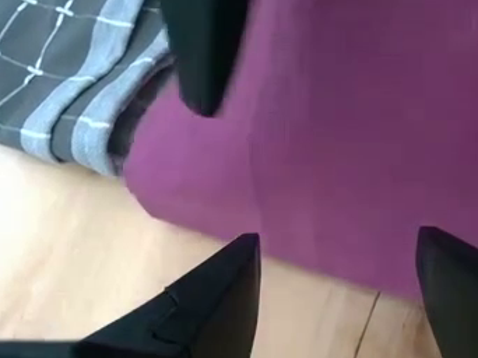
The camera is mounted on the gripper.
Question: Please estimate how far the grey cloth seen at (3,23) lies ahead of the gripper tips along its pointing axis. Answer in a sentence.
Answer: Only counting the approach direction, the grey cloth seen at (3,23) is forward of the fingertip plane by 6.3 inches.

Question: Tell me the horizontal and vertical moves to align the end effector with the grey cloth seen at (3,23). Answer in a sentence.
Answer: Aligning the claw with the grey cloth seen at (3,23) in the gripper's own frame takes 6.7 inches left and 2.0 inches up.

